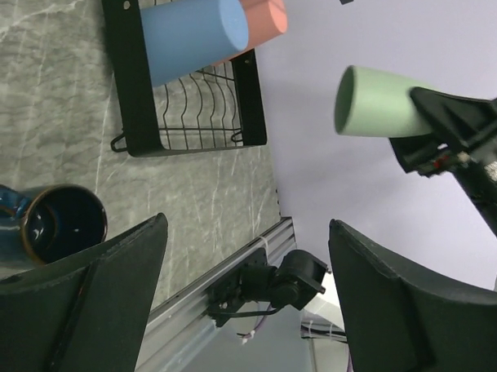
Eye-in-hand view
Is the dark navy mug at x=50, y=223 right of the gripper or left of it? It's left for the dark navy mug at x=50, y=223.
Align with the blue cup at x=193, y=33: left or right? Left, no doubt.
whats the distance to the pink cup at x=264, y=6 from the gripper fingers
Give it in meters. Something like 0.386 m.
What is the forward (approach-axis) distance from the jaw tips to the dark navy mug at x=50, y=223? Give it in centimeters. Close to 6.1 cm.
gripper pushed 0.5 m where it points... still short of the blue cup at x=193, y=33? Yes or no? No.
